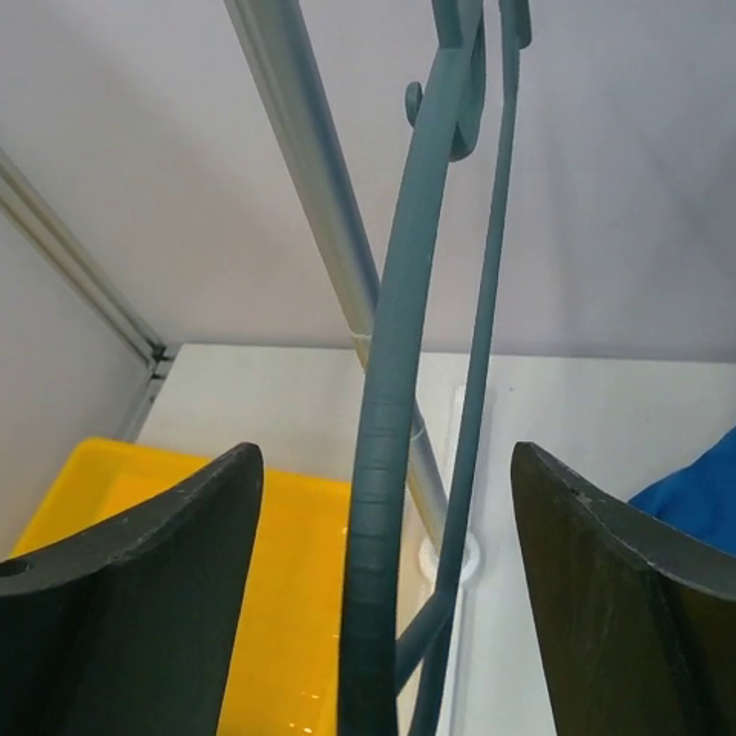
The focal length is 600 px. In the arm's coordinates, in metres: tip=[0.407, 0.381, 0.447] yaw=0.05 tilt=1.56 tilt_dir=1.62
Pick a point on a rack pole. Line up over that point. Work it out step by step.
Rack pole: pixel (272, 31)
Where the gripper would land: (506, 734)
Gap right in the image ≈ -0.019 m
Gap up in the image ≈ 0.099 m
Image right, in the arm's axes = (cos(yaw), sin(yaw)) = (cos(0.05), sin(0.05)) = (0.999, 0.050)
Image up, in the arm's axes = (-sin(yaw), cos(yaw)) = (-0.050, 0.999)
Move = gap right × image right + gap up × image up = -0.019 × (0.999, 0.050) + 0.099 × (-0.050, 0.999) = (-0.024, 0.098) m
New position = tip + move = (0.407, 0.381) + (-0.024, 0.098) = (0.383, 0.479) m
Length of the move = √((-0.024)² + 0.098²) = 0.101 m
Lined up before the move (within 0.02 m)? 0.101 ≥ 0.02, so no
